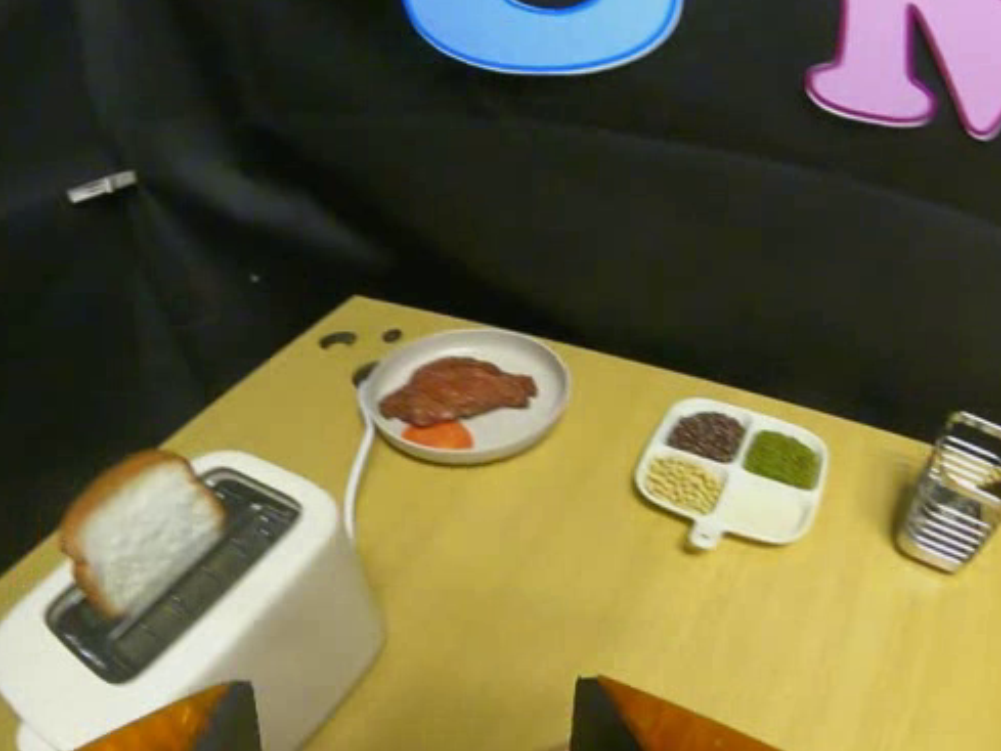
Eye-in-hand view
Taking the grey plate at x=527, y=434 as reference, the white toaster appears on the left side in the photo.
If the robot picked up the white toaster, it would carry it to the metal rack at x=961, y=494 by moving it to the right in the frame.
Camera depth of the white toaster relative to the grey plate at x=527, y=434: closer.
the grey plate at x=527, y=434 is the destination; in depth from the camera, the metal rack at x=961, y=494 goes farther
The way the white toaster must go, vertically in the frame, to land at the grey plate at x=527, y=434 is up.
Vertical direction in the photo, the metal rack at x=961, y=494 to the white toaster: down.
